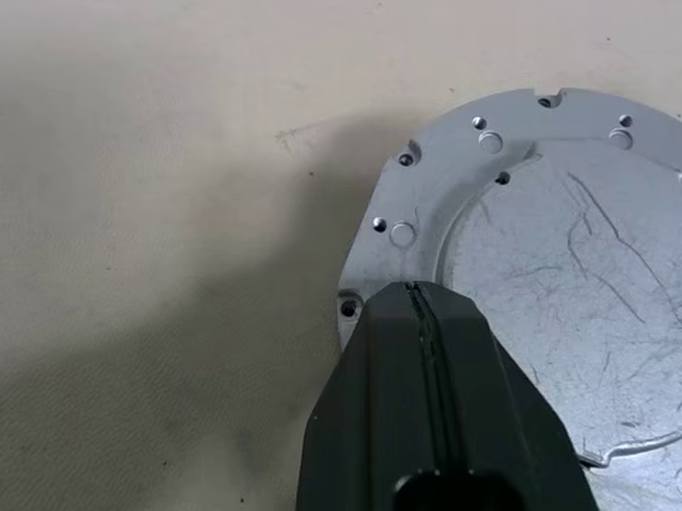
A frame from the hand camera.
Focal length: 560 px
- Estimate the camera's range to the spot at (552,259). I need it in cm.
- 10.4 centimetres
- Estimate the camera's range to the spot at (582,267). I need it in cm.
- 10.3 centimetres
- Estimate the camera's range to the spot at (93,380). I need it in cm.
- 11.0 centimetres
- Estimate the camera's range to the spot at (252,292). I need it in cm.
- 13.1 centimetres
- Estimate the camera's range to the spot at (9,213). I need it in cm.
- 11.7 centimetres
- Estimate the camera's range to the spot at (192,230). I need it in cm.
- 13.1 centimetres
